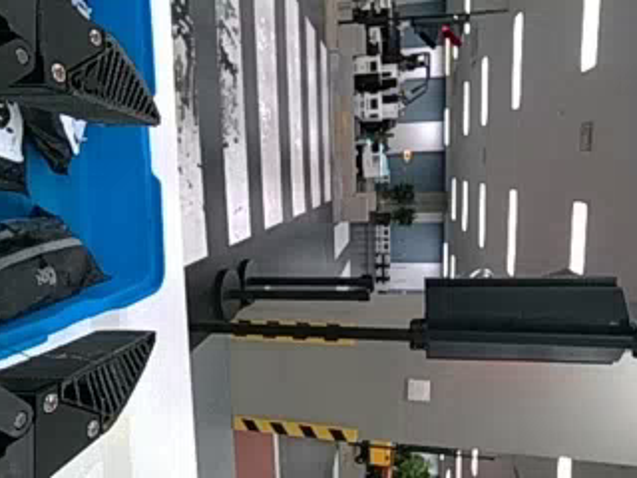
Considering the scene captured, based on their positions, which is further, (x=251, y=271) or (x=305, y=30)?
(x=305, y=30)

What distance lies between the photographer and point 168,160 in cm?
60.2

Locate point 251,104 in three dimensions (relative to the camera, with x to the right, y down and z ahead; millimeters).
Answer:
(-496, -995, 3164)

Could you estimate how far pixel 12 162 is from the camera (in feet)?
1.057

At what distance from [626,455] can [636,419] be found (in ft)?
0.689

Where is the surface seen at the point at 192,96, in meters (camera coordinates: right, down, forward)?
(-0.670, -0.753, 2.244)

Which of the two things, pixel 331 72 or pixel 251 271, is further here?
pixel 331 72

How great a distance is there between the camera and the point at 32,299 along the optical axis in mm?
299

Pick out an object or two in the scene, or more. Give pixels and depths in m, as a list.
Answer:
- black packet (18, 269): 0.291 m

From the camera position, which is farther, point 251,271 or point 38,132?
point 251,271

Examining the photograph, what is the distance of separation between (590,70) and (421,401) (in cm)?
330.2

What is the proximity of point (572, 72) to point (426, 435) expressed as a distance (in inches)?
146.36

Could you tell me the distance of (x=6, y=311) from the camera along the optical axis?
0.913ft

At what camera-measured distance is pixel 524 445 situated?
7.957ft

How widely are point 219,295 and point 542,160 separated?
4.213m

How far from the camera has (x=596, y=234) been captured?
12.236ft

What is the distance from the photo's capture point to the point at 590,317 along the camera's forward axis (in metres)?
1.617

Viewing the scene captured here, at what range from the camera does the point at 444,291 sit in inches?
68.70
